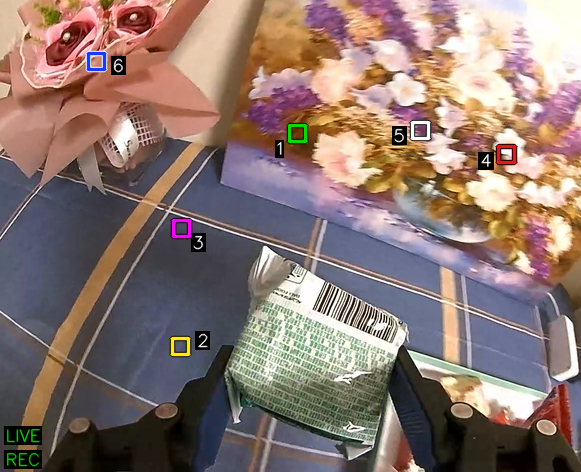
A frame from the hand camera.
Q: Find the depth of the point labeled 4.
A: 0.312 metres
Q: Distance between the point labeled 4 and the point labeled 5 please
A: 0.122 metres
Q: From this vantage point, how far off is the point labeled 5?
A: 0.331 metres
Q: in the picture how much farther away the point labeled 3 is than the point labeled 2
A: 0.092 metres
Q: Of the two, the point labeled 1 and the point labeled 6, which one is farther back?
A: The point labeled 1
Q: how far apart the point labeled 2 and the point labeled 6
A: 0.295 metres
